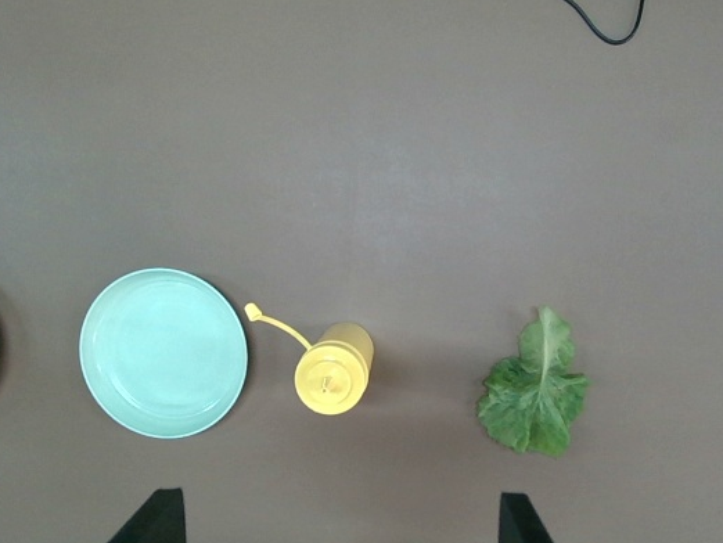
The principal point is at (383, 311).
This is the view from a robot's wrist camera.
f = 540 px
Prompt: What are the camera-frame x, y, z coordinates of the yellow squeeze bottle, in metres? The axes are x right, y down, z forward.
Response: (-0.043, 0.050, 0.453)

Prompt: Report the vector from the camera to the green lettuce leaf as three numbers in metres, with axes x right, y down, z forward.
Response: (0.172, 0.101, 0.604)

